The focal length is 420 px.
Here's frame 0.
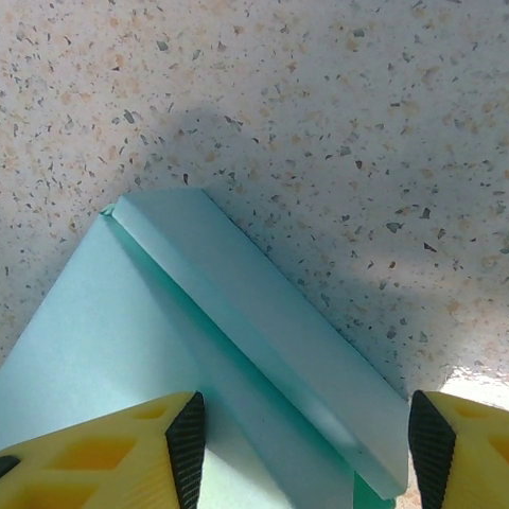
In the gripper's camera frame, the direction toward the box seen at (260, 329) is up.
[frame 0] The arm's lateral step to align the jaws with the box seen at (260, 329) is 12 mm to the left.
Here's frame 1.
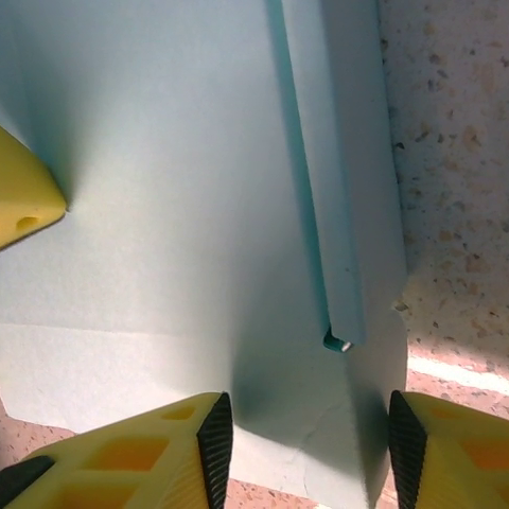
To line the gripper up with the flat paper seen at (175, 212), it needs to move 29 mm to the left.
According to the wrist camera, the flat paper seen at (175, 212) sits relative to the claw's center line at 41 mm up.
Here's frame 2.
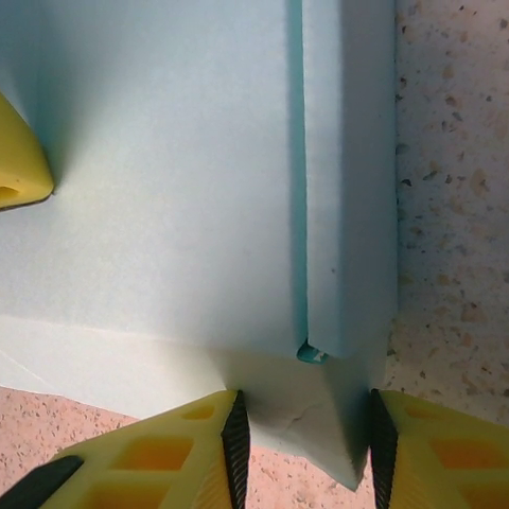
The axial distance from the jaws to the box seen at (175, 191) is 11 mm.
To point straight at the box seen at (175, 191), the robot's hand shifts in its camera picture up.
